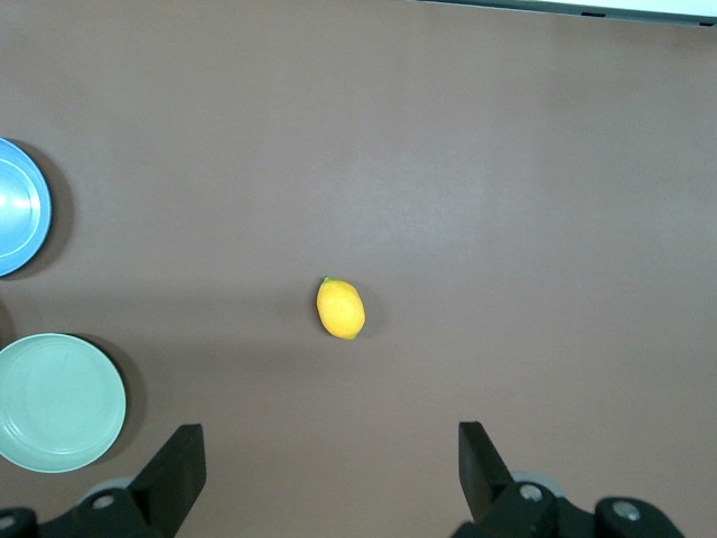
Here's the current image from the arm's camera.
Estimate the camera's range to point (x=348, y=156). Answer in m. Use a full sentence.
Point (x=348, y=156) is at a depth of 0.615 m.
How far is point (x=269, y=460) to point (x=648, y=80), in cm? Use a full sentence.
distance from point (x=269, y=460) to point (x=648, y=80) is roughly 78.6 cm
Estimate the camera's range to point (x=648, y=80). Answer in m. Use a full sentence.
From the viewpoint of this photo, point (x=648, y=80) is 0.626 m away.
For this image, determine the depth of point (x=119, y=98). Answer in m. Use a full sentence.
Point (x=119, y=98) appears at a camera distance of 0.596 m.
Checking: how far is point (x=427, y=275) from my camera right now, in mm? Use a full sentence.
Point (x=427, y=275) appears at a camera distance of 630 mm.
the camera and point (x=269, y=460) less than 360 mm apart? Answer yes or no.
No.
